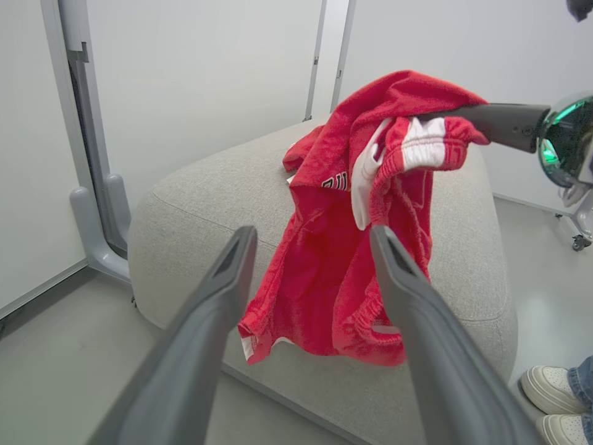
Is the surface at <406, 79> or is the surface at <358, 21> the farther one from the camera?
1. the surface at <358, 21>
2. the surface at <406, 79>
1.
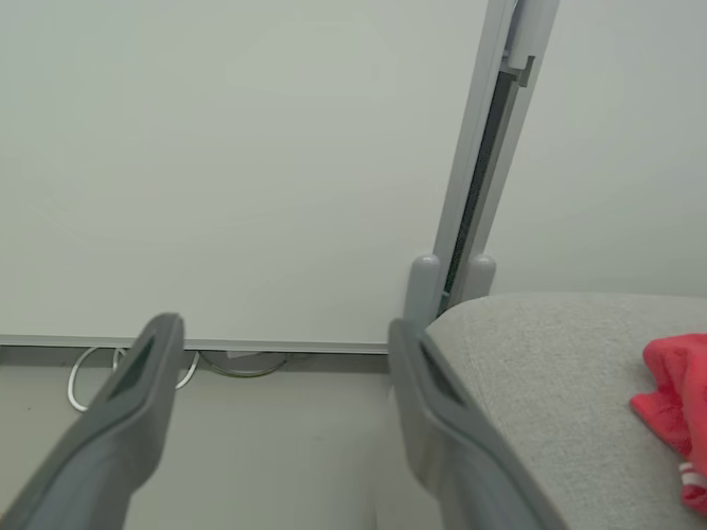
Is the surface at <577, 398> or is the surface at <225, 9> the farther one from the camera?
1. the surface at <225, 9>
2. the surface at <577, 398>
1.
